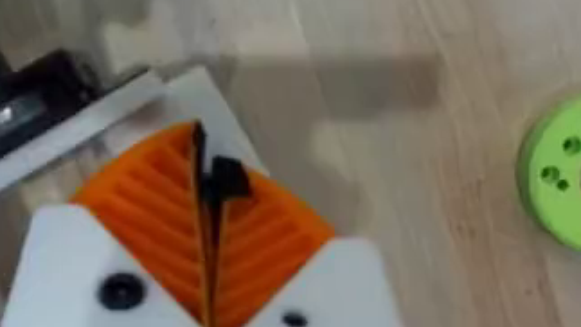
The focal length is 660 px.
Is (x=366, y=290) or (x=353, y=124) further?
(x=353, y=124)

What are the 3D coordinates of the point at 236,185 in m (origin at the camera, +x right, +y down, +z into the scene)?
(-0.015, 0.006, 0.182)

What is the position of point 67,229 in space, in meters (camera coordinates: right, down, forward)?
(-0.053, 0.016, 0.153)

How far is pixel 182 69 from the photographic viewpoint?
369 millimetres

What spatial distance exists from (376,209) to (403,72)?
80 mm

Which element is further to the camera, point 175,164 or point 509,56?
point 509,56

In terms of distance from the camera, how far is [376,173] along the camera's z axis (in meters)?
0.39

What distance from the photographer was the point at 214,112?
21.3cm

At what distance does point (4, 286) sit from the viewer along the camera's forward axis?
1.243 ft

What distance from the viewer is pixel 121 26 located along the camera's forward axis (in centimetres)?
36.2

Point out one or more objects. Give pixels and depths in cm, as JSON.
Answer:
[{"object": "white holder", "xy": [164, 105], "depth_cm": 20.1}]

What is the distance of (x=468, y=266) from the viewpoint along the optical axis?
401mm

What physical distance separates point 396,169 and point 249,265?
23.5cm

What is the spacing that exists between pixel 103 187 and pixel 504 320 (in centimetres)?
30.6

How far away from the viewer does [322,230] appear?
0.576ft

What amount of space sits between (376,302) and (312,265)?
18 millimetres

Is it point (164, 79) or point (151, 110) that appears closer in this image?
point (151, 110)

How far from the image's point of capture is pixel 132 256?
0.16 metres
